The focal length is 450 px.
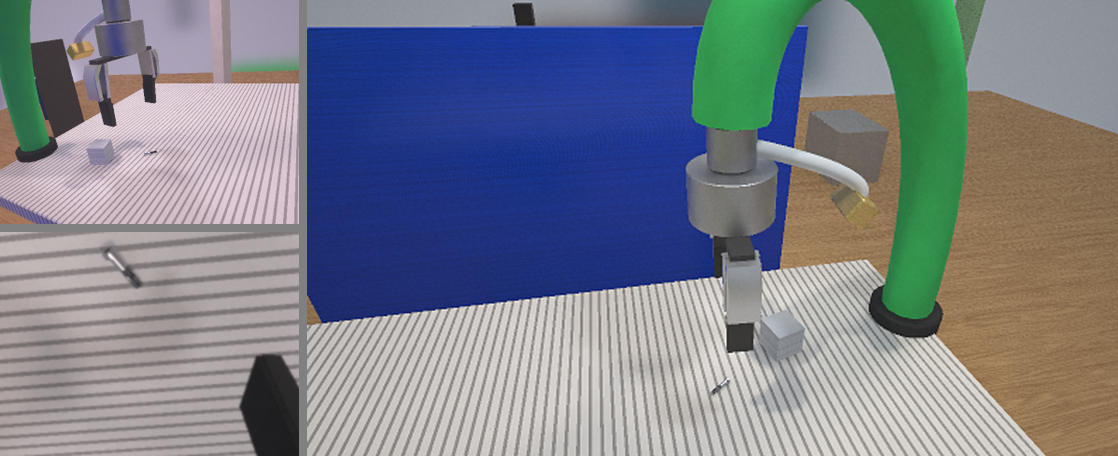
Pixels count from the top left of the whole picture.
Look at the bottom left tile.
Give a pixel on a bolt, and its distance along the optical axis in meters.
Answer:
(121,266), 0.221 meters

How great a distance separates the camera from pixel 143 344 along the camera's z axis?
262 millimetres

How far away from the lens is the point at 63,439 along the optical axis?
0.308 metres

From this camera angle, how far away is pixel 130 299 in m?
0.241

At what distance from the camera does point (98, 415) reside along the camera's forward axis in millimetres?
296

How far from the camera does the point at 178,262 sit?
0.230 m

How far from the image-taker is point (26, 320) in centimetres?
24.3

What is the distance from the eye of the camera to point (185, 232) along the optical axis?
0.220 m

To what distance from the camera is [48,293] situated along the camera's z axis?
23.3 centimetres
